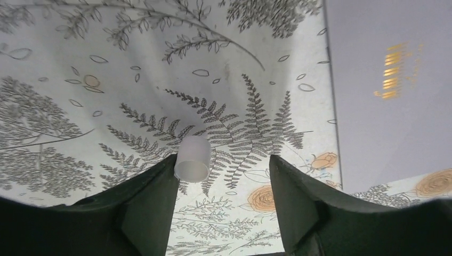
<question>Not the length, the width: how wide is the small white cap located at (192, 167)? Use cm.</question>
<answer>1.8 centimeters</answer>
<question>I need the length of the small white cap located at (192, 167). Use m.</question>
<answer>0.027 meters</answer>
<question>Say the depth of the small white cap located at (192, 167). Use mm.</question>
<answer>128 millimeters</answer>
